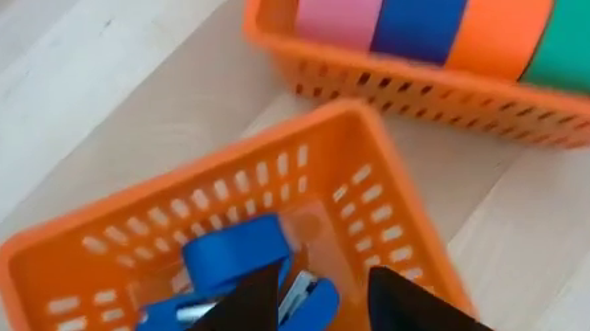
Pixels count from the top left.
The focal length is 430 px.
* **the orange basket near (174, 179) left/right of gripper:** Left
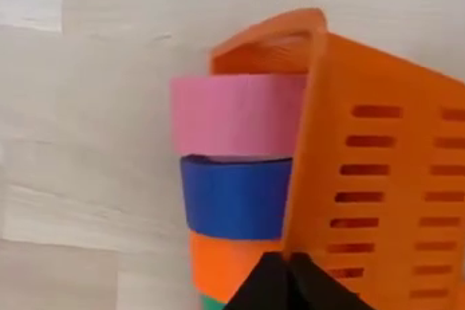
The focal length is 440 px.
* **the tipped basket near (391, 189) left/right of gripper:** Right
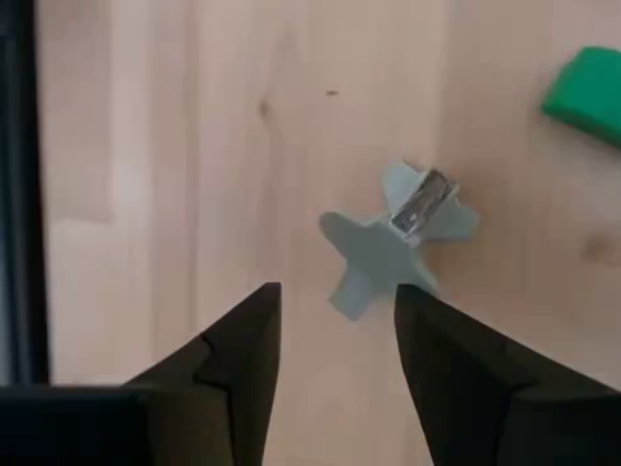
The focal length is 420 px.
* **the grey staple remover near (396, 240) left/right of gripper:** Right
